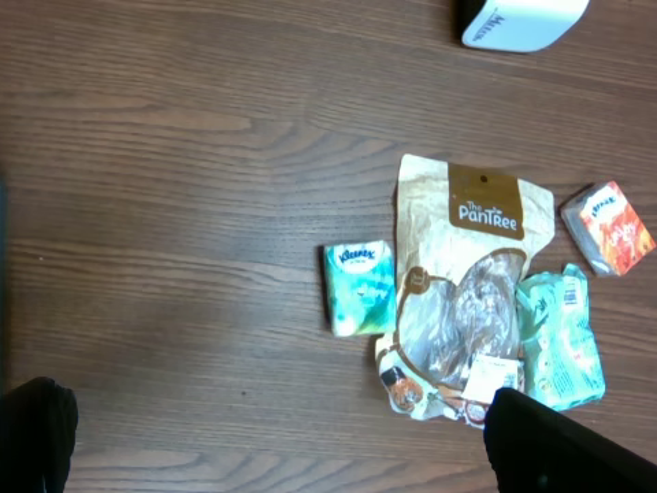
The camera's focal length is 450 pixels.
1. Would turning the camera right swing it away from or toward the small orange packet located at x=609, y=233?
Toward
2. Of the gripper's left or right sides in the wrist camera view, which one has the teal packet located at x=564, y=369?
Right
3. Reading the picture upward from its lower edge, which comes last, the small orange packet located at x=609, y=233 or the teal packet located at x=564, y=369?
The small orange packet
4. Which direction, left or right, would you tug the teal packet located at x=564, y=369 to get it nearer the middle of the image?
Left
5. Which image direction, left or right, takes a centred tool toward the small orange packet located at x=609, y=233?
Right
